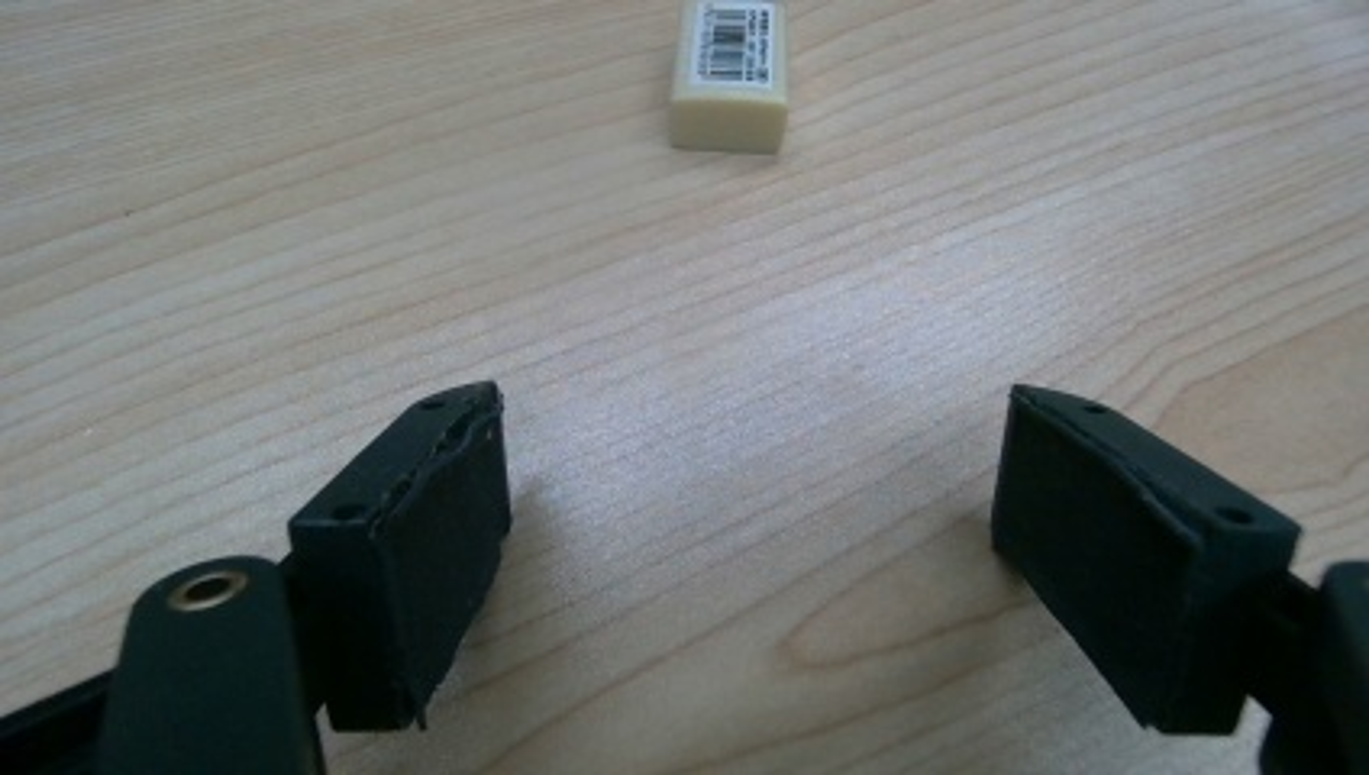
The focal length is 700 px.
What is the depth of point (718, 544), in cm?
10.3
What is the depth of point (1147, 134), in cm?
14.6
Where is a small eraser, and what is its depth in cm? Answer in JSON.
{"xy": [728, 92], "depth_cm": 13.1}
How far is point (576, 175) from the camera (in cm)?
13.9
